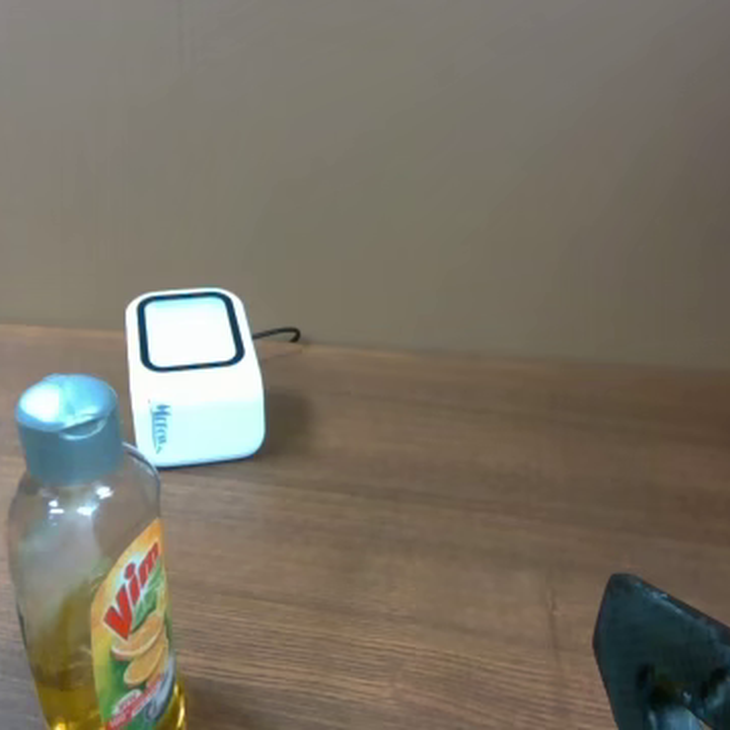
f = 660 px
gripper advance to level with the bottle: 4 inches.
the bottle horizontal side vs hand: Left.
